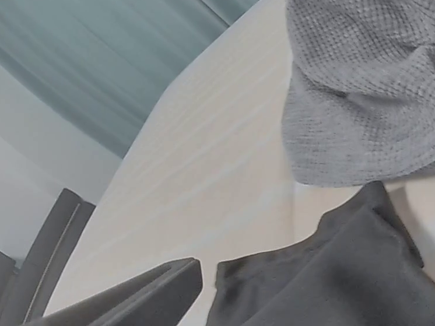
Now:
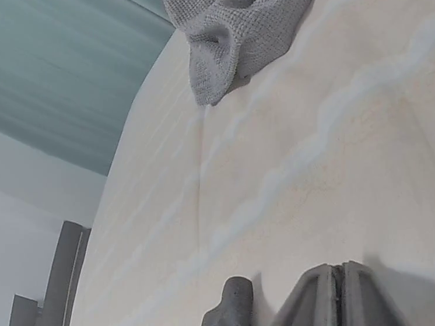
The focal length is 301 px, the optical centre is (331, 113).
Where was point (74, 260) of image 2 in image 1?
[64, 230]
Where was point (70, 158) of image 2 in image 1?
[88, 127]
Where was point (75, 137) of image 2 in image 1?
[98, 109]
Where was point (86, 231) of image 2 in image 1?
[85, 204]
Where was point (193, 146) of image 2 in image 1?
[275, 235]
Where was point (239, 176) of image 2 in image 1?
out of view
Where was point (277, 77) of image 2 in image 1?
out of view
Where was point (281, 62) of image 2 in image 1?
out of view
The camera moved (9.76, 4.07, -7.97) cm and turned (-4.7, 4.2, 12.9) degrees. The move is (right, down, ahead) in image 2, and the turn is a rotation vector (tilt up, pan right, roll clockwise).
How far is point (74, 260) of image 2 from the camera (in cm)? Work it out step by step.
Match in image 1: (64, 230)
Lens distortion: too large to triangulate
Depth ~ 157.3 cm
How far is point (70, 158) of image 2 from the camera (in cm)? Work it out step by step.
Match in image 1: (88, 127)
Lens distortion: too large to triangulate
Depth ~ 204.6 cm
